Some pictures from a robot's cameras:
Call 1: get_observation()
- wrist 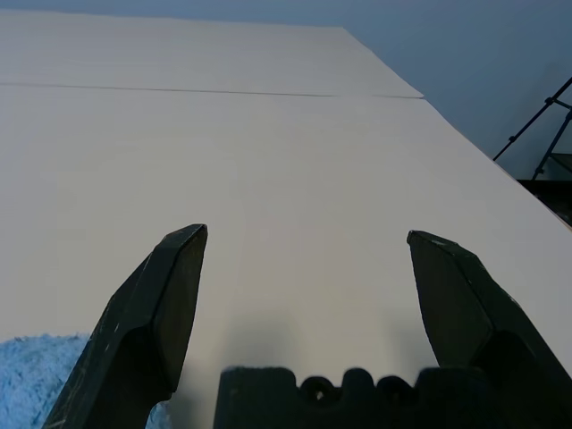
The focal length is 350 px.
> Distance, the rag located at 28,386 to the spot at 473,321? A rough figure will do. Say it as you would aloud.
five inches
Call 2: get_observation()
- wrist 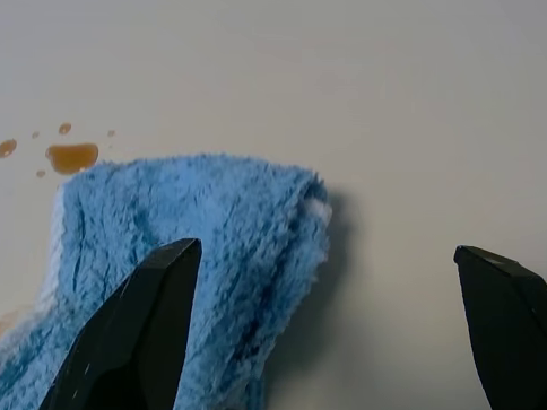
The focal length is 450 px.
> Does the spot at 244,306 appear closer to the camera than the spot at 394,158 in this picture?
yes
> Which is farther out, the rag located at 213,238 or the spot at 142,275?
the rag located at 213,238
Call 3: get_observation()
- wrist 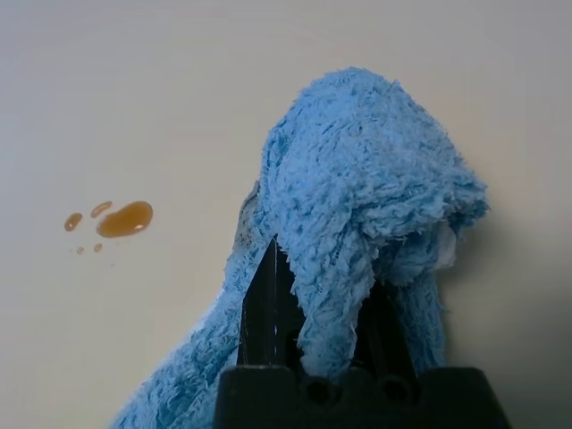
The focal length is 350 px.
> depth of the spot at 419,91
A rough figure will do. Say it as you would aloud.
seven inches
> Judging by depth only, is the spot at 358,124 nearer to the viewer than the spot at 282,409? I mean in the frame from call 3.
no
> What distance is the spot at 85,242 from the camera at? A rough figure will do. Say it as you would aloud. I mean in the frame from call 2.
seven inches
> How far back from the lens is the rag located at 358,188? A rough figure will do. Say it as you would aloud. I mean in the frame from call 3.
three inches
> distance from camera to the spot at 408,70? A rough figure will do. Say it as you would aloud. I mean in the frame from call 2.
eight inches
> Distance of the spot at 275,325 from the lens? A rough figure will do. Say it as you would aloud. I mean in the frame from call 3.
three inches
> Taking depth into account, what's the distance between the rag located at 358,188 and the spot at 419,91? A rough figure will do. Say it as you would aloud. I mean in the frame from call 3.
five inches
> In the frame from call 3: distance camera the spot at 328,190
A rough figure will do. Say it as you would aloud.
three inches
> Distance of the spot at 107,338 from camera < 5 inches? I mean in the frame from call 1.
yes
